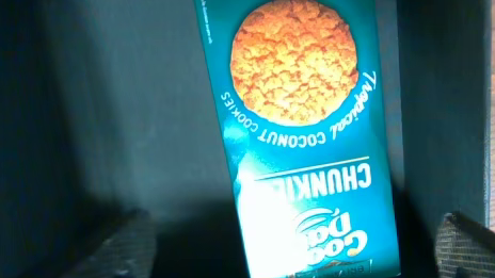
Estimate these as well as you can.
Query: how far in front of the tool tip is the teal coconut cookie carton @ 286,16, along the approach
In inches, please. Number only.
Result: 3.1
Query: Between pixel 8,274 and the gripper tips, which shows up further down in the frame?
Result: pixel 8,274
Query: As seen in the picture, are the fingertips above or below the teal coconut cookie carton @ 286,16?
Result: below
